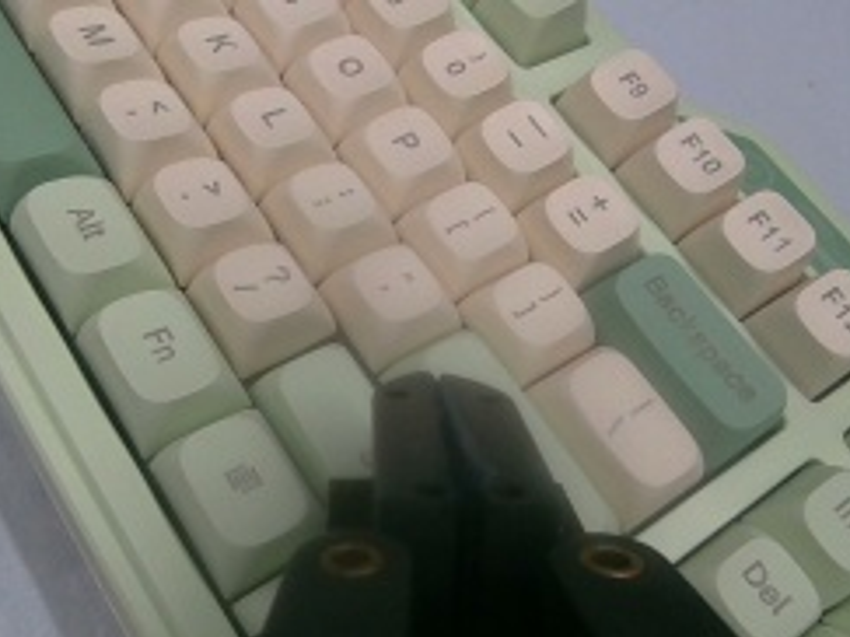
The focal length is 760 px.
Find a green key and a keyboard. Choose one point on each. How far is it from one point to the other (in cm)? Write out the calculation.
Green key: at (659, 320), depth ~ 12.5 cm
Keyboard: at (264, 204), depth ~ 12.7 cm
Gap in the image plane ~ 6.8 cm
Depth gap = 12.7 - 12.5 = 0.2 cm
Straight-line distance = sqrt(gap in the image plane**2 + depth gap**2) = sqrt(6.8**2 + 0.2**2) = 6.8 cm
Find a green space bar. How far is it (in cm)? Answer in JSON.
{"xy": [5, 120], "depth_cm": 12.0}
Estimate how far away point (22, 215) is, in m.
0.116
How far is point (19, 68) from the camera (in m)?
0.126
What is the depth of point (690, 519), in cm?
12.0
